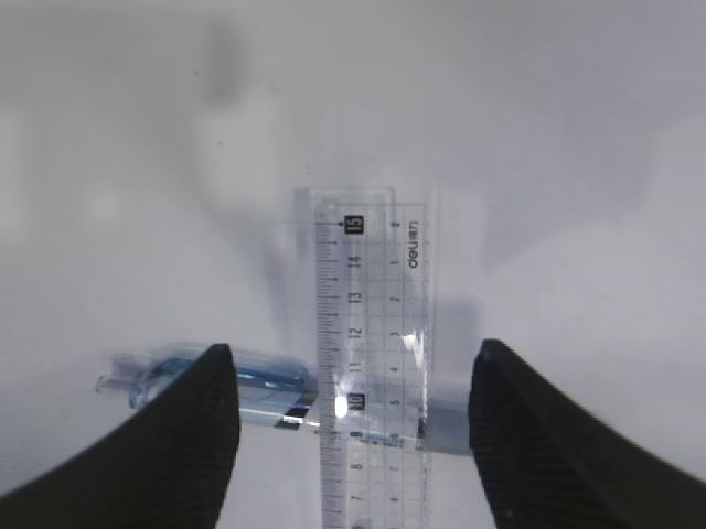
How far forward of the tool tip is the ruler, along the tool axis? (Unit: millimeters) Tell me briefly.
Still 28 millimeters.
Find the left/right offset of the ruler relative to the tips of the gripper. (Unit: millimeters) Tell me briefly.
7 millimeters to the right, approximately.
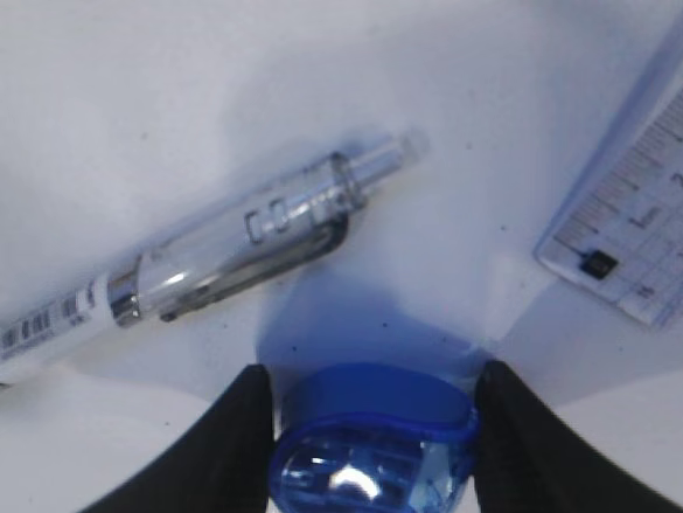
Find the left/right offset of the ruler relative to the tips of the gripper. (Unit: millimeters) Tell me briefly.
49 millimeters to the right, approximately.
